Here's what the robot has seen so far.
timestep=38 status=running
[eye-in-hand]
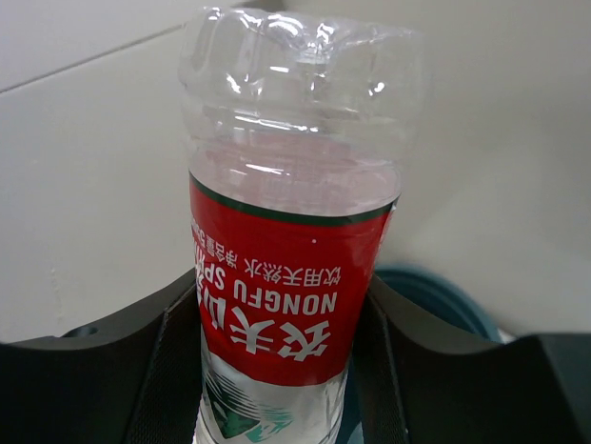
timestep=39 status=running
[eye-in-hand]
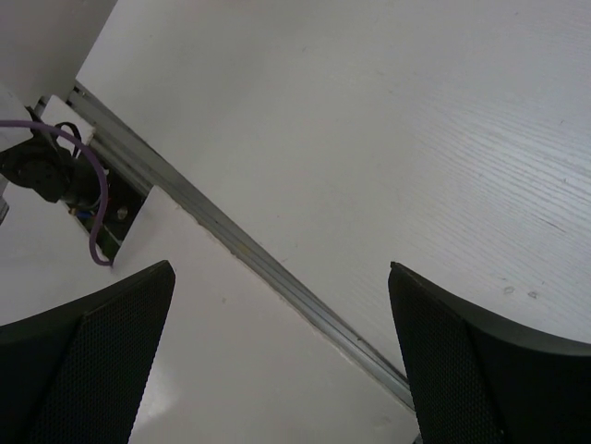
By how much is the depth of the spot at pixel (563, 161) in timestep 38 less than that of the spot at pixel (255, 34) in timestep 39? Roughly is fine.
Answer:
3 inches
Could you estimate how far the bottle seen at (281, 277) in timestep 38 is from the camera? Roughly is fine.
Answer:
~3 inches
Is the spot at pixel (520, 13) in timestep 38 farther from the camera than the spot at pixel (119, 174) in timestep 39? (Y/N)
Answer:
N
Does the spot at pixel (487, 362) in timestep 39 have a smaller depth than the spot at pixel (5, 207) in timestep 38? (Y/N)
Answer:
Y
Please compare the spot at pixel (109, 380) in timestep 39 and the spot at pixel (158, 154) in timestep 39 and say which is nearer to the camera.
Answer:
the spot at pixel (109, 380) in timestep 39
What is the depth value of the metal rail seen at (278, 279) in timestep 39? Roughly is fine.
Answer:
~14 inches
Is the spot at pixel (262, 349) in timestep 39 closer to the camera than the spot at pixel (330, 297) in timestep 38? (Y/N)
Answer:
N
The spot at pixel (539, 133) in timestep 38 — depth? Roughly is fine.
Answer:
~14 inches
